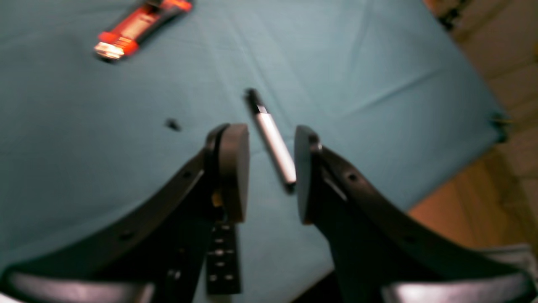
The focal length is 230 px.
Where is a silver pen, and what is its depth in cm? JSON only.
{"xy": [273, 147], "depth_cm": 31.9}
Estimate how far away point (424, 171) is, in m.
0.418
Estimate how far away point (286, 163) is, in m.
0.314
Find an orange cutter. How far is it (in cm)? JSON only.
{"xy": [138, 26], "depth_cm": 31.0}
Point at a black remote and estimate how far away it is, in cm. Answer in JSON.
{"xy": [220, 261], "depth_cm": 23.5}
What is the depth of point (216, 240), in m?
0.242
